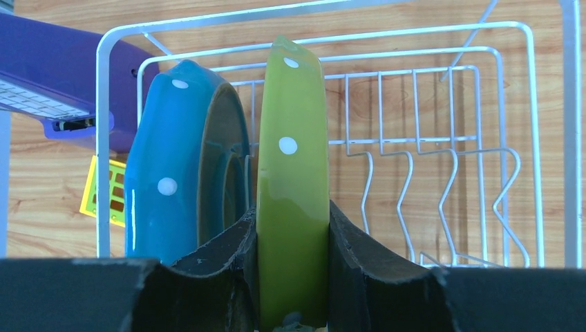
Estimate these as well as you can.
Measured in 3D, the distance from pixel 99,58 to the rack at 104,138 is 5.9 centimetres.
As far as I can tell, the rack at 104,138 is 22.2 centimetres from the camera.
In this image, pixel 208,217 is behind pixel 136,181 by roughly 2.7 centimetres.
In this photo, of pixel 99,58 and pixel 402,268, the more distant one is pixel 99,58.
